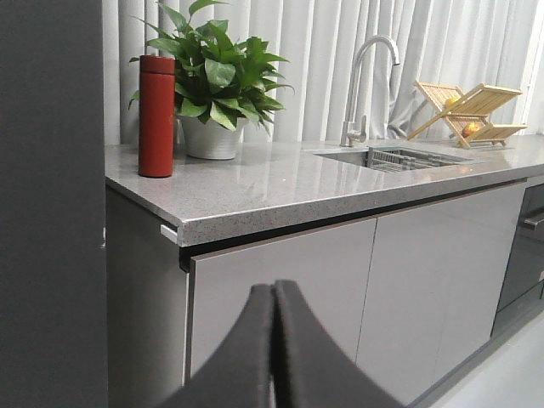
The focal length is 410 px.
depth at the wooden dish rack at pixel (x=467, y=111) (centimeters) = 197
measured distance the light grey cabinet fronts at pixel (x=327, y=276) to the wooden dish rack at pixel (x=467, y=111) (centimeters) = 147
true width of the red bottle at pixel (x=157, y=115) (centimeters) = 6
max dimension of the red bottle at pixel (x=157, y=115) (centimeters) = 23
